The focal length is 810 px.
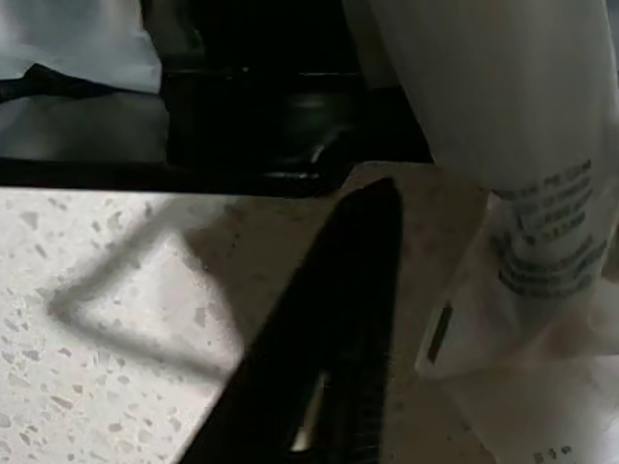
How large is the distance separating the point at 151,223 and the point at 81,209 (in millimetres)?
17

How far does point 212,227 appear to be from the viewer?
193mm

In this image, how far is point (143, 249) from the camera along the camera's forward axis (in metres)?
0.201

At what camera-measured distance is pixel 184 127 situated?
0.448 feet

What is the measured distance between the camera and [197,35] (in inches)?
6.36

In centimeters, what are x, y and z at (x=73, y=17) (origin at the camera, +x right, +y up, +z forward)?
(-3.8, 3.5, 14.6)

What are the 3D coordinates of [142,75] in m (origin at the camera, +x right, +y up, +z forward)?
(-0.028, 0.027, 0.151)

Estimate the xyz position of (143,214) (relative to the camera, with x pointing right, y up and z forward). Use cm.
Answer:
(-3.7, 0.4, 19.7)

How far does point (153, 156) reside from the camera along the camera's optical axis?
12.6 cm

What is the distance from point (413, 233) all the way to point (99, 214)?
0.073 m

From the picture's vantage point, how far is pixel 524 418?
18.0 centimetres

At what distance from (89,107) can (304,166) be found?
0.046 m

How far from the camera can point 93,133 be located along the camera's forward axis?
136mm

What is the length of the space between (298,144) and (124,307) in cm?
9.5

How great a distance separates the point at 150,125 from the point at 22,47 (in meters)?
0.030

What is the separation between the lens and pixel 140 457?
9.15 inches

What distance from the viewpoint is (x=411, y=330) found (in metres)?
0.189
